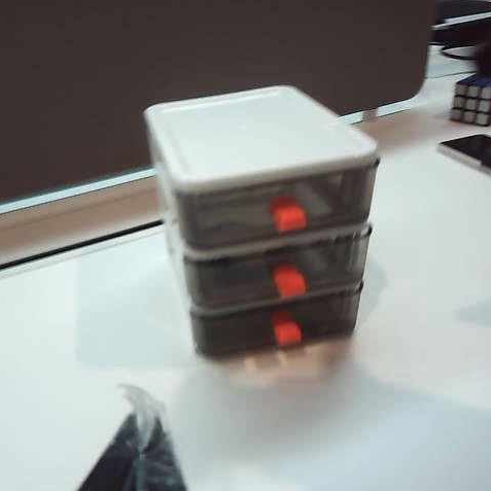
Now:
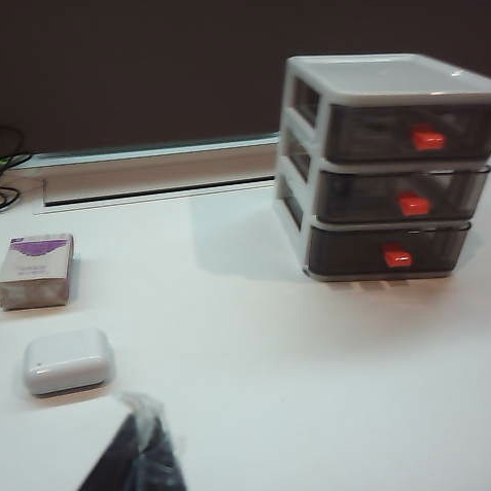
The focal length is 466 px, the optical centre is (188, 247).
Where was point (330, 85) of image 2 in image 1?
[174, 166]
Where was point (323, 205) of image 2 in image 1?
[197, 287]
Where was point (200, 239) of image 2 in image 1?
[83, 318]
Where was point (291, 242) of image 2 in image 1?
[184, 310]
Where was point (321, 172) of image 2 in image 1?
[184, 256]
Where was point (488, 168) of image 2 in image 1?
[369, 228]
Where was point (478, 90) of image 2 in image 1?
[337, 152]
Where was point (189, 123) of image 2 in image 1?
[77, 165]
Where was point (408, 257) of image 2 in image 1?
[297, 333]
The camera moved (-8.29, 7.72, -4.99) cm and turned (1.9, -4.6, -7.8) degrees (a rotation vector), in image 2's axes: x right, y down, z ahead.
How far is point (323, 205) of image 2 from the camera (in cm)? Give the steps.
In image 1: (197, 287)
Lens distortion: small
Corrected for the turn = (197, 287) rotated by (-1.9, 4.6, 7.8) degrees = (228, 306)
Shift in y = 306 - 205 = 101 px
Pixels from centre = 306 - 247 = 59 px
Depth = (focal length · move down - pixels from centre · move ahead) / shift = (466 · 7.72 - 59 · (-4.99)) / 101 = (3597.52 - (-294.41)) / 101 = 3891.93 / 101 = 38.5 cm
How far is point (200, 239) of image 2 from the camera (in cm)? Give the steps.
In image 1: (83, 318)
Lens distortion: small
Corrected for the turn = (83, 318) rotated by (-1.9, 4.6, 7.8) degrees = (112, 320)
Shift in x = 112 - 200 = -88 px
Pixels from centre = 112 - 188 = -76 px
Depth = (focal length · move right - pixels from centre · move ahead) / shift = (466 · (-8.29) - (-76) · (-4.99)) / (-88) = (-3863.14 - 379.24) / (-88) = -4242.38 / (-88) = 48.2 cm
